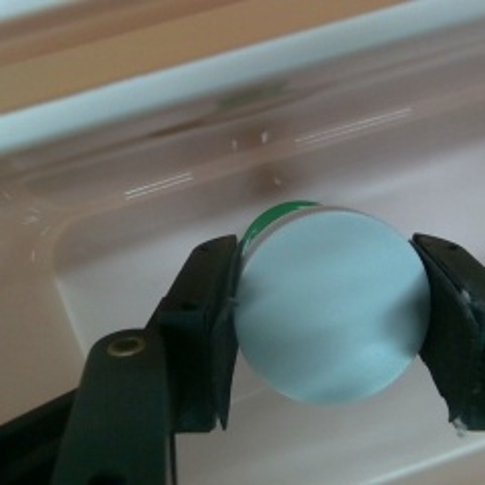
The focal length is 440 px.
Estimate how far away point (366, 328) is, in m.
0.09
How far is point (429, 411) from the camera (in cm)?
18.6
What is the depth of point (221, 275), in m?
0.09
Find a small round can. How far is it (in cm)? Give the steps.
Pixel: (330, 302)
Endpoints: (312, 403), (349, 209)
Size in the image = sqrt((349 - 312)**2 + (403 - 209)**2) = 197 px
Real size ~ 4.1 cm
Depth = focal length * real size / size in the image = 440 * 4.1 / 197 = 9.2 cm
